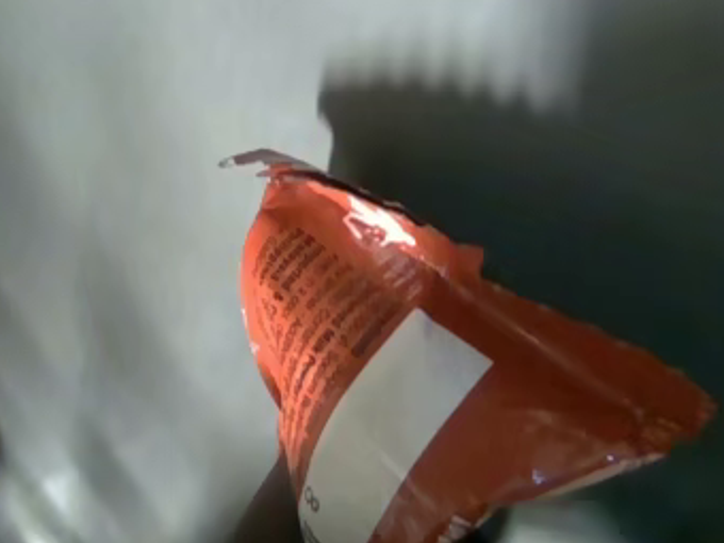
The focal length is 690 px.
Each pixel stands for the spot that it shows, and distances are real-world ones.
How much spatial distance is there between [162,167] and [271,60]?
0.024m

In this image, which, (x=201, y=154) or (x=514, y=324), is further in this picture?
(x=201, y=154)

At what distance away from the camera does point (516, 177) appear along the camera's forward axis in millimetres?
78

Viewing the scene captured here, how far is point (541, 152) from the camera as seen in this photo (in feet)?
0.249

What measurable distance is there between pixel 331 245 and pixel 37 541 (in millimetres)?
115

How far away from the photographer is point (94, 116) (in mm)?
99

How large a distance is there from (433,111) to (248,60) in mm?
25

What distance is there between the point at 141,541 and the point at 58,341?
42 mm

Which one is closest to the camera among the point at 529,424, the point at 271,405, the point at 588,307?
the point at 529,424

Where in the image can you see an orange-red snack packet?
(412, 388)

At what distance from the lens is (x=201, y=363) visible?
0.109 meters

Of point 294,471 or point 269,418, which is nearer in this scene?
point 294,471

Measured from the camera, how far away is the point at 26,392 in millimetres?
131

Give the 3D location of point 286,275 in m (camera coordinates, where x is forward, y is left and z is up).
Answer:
(0.073, 0.008, 0.000)

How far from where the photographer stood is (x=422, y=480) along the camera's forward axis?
0.061 m

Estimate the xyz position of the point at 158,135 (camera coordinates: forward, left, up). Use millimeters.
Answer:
(96, 29, 19)

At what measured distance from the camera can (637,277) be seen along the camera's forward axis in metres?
0.077

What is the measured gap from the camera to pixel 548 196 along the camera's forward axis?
77 millimetres
